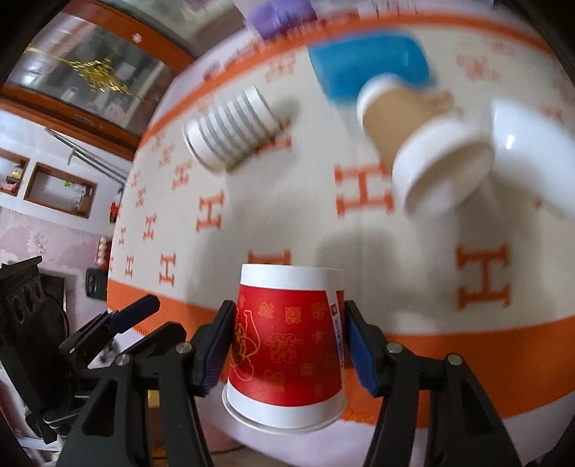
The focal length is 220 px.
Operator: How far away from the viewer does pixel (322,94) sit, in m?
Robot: 0.196 m
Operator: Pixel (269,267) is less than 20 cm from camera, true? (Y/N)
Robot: Y
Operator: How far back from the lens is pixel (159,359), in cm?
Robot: 7.1 cm
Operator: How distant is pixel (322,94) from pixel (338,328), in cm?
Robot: 22.8 cm
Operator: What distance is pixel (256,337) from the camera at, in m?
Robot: 0.091 m
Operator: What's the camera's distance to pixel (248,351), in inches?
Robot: 3.6 in
